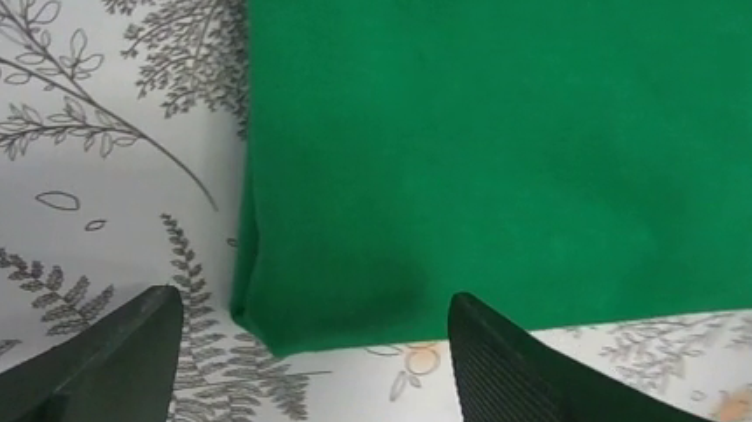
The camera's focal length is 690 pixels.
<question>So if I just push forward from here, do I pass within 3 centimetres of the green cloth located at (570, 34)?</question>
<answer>no</answer>
